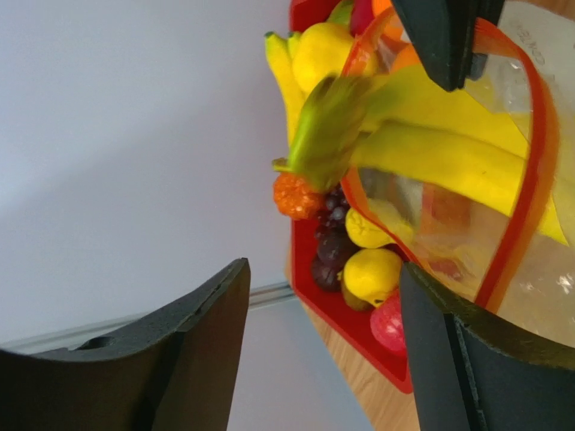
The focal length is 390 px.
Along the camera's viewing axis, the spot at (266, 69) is 23 inches out.
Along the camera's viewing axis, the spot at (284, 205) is 21 inches out.
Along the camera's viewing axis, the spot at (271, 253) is 31 inches out.
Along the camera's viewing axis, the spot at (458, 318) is 3 inches out.
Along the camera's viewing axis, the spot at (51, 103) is 21 inches out.
